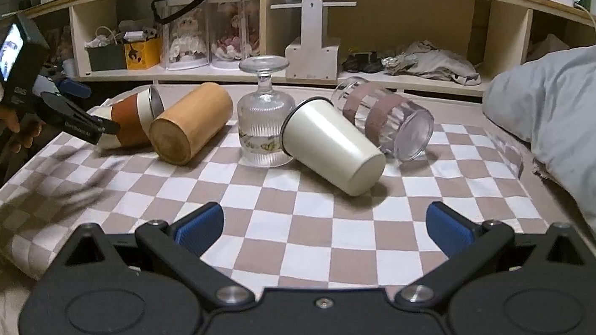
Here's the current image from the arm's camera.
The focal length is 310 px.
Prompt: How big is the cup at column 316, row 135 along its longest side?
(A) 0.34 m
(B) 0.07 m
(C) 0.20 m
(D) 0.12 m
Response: D

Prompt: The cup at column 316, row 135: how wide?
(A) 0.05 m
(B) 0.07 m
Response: B

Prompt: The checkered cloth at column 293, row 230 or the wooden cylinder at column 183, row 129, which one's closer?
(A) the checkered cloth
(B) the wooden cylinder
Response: A

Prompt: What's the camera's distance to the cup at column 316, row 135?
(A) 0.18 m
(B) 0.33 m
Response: B

